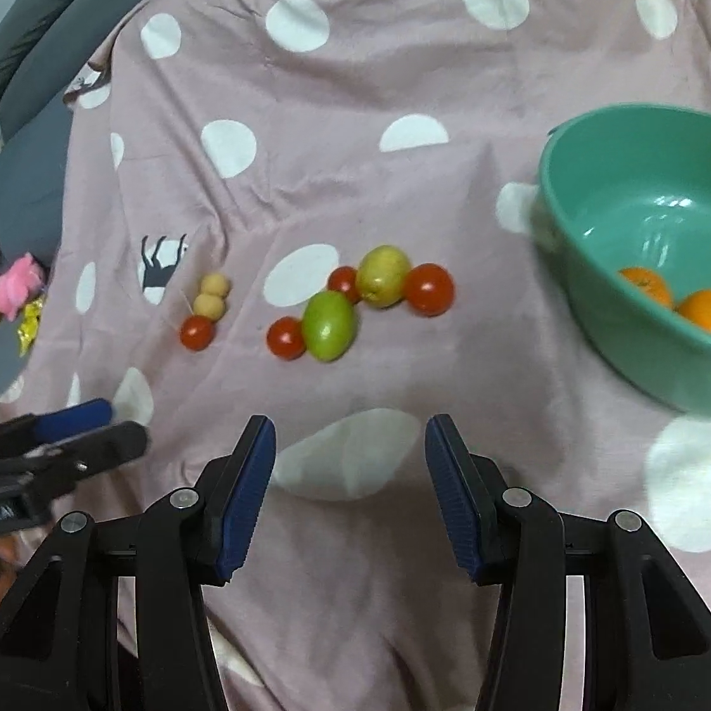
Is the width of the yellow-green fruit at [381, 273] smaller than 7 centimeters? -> yes
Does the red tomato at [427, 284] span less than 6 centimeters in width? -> yes
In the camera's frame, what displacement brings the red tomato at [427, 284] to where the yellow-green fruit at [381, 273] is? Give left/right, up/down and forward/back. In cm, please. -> 2.6 left, then 0.8 up, then 1.3 forward
